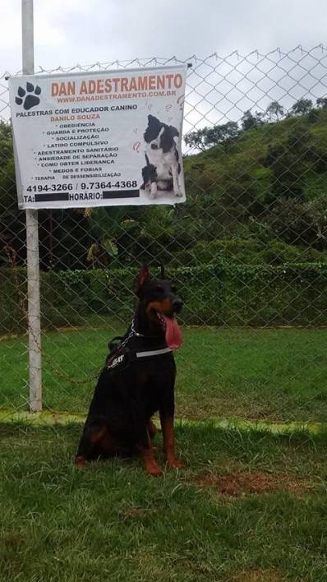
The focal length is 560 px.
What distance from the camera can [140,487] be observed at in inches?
106

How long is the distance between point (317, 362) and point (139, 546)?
5527 mm

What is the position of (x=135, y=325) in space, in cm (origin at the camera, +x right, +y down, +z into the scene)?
(-15, 19, 311)

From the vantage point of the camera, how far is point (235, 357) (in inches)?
307

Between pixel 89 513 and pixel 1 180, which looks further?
pixel 1 180

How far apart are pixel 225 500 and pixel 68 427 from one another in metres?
1.43

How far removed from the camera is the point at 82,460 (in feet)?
10.0

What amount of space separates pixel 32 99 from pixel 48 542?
2.72 meters

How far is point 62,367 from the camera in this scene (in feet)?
23.5

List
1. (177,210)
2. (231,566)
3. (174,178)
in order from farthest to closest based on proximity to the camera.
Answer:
(177,210), (174,178), (231,566)

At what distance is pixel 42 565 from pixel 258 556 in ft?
2.59

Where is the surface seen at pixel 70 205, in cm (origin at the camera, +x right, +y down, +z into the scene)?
(-60, -55, 361)

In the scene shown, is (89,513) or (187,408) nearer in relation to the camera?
(89,513)

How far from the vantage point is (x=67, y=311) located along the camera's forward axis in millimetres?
11667

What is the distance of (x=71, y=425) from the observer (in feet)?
12.1

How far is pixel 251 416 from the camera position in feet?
13.6

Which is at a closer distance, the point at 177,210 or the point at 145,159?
the point at 145,159

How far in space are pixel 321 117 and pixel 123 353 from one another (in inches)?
81.4

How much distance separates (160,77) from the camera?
3.46 m

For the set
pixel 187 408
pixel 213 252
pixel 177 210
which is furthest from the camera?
pixel 213 252

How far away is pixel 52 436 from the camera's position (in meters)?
3.57

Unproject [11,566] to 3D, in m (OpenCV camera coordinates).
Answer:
(-0.55, 0.99, 1.99)

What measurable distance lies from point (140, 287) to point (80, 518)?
122 cm
